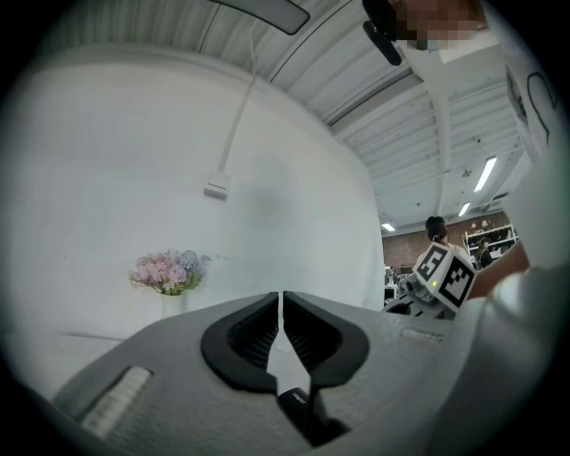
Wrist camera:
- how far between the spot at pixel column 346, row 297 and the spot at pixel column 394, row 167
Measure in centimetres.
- about 260.6 cm
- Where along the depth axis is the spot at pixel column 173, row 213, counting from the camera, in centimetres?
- about 38.9 cm
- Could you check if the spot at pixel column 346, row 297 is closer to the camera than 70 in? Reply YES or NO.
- YES
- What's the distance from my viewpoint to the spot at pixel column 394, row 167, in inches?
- about 80.0 in
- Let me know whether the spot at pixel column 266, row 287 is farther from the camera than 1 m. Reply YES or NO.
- NO
